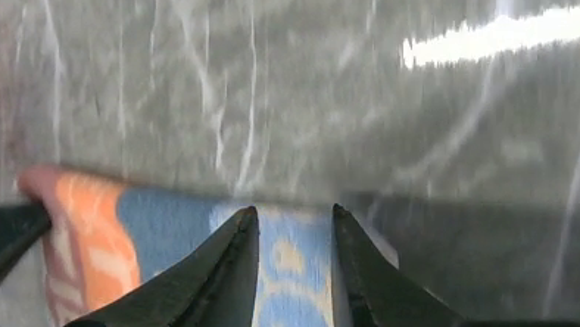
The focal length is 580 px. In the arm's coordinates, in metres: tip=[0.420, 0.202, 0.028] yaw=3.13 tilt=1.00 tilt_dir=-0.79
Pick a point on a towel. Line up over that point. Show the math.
Towel: at (295, 214)
Spot straight below the gripper: (333, 212)
Error right in the picture ≈ -0.013 m
Error up in the picture ≈ -0.004 m
Picture right, in the arm's axes = (cos(yaw), sin(yaw)) = (cos(3.13), sin(3.13)) = (-1.000, 0.012)
Picture up, in the arm's axes = (-sin(yaw), cos(yaw)) = (-0.012, -1.000)
Move = error right · picture right + error up · picture up = -0.013 · (-1.000, 0.012) + (-0.004) · (-0.012, -1.000) = (0.013, 0.004) m
Target = tip + move = (0.420, 0.202) + (0.013, 0.004) = (0.433, 0.206) m
Length of the move = √(0.013² + 0.004²) = 0.014 m
Already lined up (within 0.02 m)? 0.014 < 0.02, so yes
